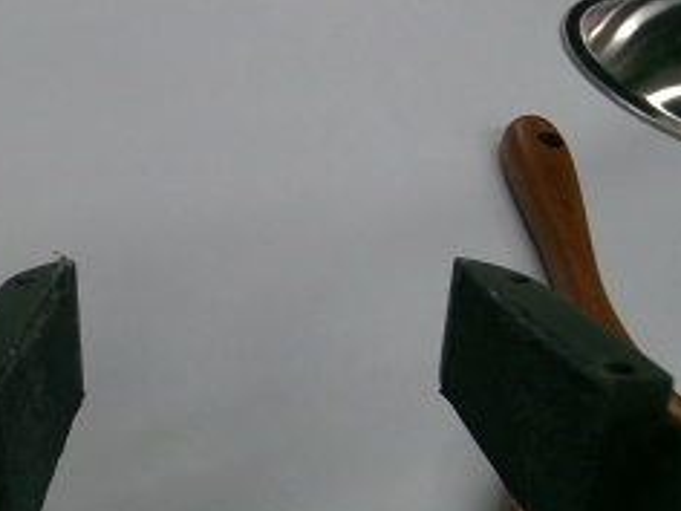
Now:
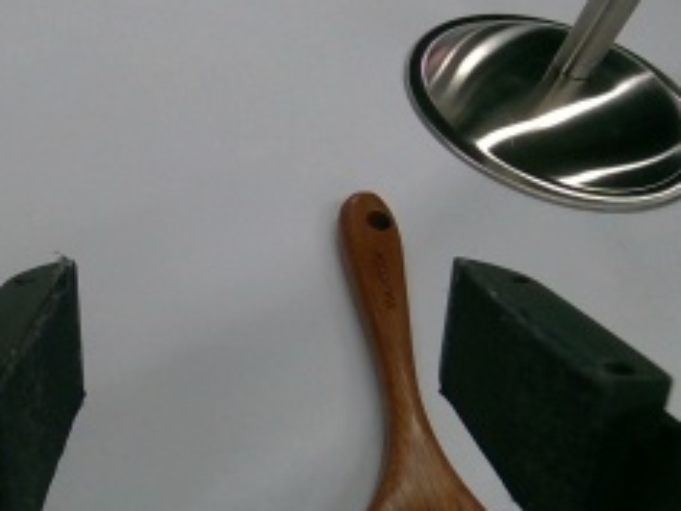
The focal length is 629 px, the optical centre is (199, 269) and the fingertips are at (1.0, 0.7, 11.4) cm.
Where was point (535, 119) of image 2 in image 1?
out of view
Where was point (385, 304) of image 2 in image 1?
[564, 208]
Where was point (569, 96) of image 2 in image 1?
out of view
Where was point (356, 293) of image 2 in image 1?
[525, 202]
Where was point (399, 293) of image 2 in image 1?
[576, 203]
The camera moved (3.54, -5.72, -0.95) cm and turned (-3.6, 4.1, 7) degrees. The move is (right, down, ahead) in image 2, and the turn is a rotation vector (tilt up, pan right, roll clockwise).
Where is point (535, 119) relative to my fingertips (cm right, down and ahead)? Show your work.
In image 1: out of view, so can't triangulate
Estimated depth ≈ 29.3 cm
Right of the camera = (x - centre x) × depth / focal length = (535 - 199) × 29.3 / 629 = 15.7 cm
Down from the camera = (y - centre y) × depth / focal length = (119 - 269) × 29.3 / 629 = -7.0 cm
Offset = (right, down, depth) - fingertips = (15.7, -7.0, 29.3) - (1.0, 0.7, 11.4) = (14.7, -7.7, 17.9) cm
Between the fingers? no
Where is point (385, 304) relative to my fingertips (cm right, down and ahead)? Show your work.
In image 1: (564, 208)
Lens distortion: small
Without the rotation = (564, 208) rotated by (3.6, -4.1, -7) degrees = (497, 131)
Shift in y = 131 - 304 = -173 px
Pixels from centre = 131 - 269 = -138 px
Depth = (focal length × move down - pixels from centre × move ahead) / shift = (629 × (-5.72) - (-138) × (-0.95)) / (-173) = (-3597.88 - 131.1) / (-173) = -3728.98 / (-173) = 21.6 cm
Right of the camera = (x - centre x) × depth / focal length = (385 - 199) × 21.6 / 629 = 6.4 cm
Down from the camera = (y - centre y) × depth / focal length = (304 - 269) × 21.6 / 629 = 1.2 cm
Offset = (right, down, depth) - fingertips = (6.4, 1.2, 21.6) - (1.0, 0.7, 11.4) = (5.4, 0.5, 10.2) cm
Between the fingers? no
